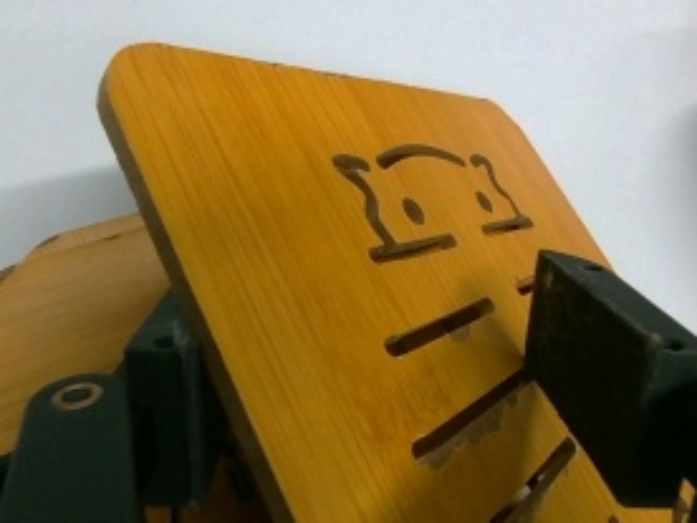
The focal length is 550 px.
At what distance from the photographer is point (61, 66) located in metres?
0.140

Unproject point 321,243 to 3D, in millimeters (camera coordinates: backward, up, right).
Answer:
(-79, 3, -4)

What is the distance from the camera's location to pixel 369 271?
0.082 meters

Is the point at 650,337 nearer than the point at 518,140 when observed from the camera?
Yes

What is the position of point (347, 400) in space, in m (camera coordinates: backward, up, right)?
(-0.067, -0.017, 0.000)

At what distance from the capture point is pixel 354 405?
6.8 centimetres

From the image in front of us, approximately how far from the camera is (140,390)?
65 mm

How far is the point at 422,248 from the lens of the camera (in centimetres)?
9.4

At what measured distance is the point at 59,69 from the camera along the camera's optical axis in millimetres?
140

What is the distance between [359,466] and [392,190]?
0.049m

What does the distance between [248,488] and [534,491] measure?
1.73 inches

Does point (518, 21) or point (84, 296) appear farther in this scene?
point (518, 21)

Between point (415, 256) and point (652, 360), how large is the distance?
0.038 m

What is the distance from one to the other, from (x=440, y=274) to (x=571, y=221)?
80mm

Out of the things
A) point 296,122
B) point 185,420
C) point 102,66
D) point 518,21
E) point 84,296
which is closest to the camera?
point 185,420

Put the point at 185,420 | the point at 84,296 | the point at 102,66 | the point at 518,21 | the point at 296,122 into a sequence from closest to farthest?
the point at 185,420 → the point at 296,122 → the point at 84,296 → the point at 102,66 → the point at 518,21

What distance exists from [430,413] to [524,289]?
4.4 centimetres

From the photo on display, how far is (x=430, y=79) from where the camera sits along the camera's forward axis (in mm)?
181

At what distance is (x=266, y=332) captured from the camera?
0.065 m

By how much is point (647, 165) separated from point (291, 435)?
0.613 ft

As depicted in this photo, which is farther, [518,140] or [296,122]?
[518,140]

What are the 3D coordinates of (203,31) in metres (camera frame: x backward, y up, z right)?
(-0.160, 0.068, -0.043)

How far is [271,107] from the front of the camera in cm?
8.6
